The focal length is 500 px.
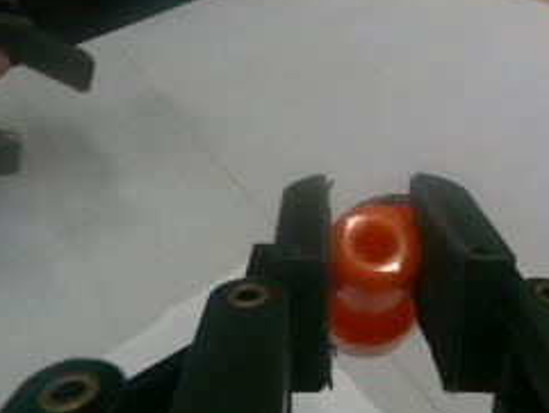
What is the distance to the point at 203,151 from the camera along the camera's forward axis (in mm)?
327

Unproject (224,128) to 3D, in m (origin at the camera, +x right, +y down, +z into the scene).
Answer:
(-0.033, -0.053, 0.340)

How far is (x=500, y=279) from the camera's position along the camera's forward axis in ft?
0.226

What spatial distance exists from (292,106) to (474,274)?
286 mm

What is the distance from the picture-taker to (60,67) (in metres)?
0.308

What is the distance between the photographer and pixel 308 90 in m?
0.353

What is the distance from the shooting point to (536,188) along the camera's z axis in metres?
0.247

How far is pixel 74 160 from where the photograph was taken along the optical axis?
34.8 cm

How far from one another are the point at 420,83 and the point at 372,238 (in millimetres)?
273

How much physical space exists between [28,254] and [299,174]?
0.518 feet

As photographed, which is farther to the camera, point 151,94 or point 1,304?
point 151,94

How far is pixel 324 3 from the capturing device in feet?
1.463

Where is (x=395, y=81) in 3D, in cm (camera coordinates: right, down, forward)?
(8.5, -8.8, 34.0)

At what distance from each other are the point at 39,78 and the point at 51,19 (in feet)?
0.277

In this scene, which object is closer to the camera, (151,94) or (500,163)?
(500,163)

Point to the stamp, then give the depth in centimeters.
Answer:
(372,277), 8.8 centimeters

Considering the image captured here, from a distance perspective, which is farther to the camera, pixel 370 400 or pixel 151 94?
pixel 151 94

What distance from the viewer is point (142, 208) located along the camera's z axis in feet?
0.985
